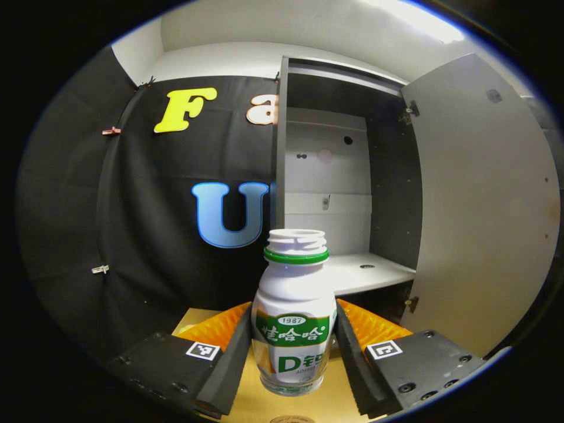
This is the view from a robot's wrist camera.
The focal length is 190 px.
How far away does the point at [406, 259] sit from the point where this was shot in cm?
43.7

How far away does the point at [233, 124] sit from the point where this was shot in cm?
77.0

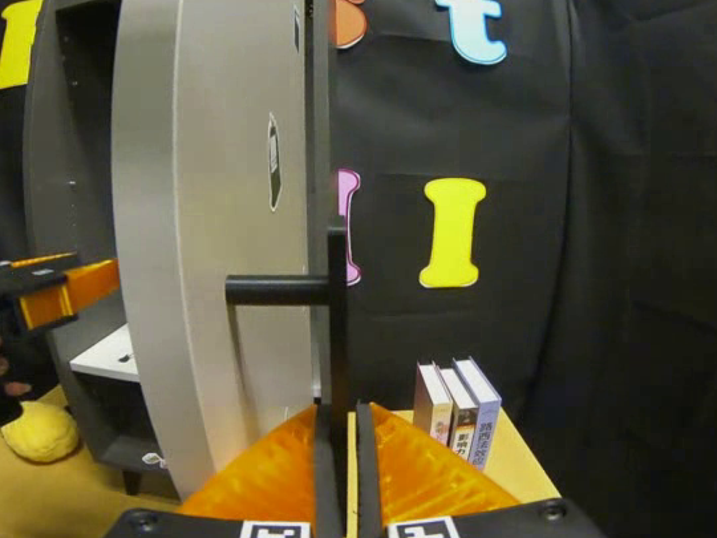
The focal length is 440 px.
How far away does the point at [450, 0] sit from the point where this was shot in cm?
83.4

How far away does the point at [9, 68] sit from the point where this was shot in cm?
69.7

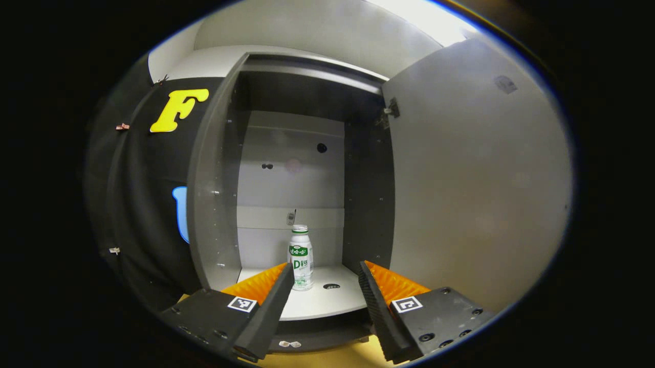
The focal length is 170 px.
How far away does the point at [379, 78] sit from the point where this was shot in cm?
32.7

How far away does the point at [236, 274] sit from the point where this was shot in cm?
33.8

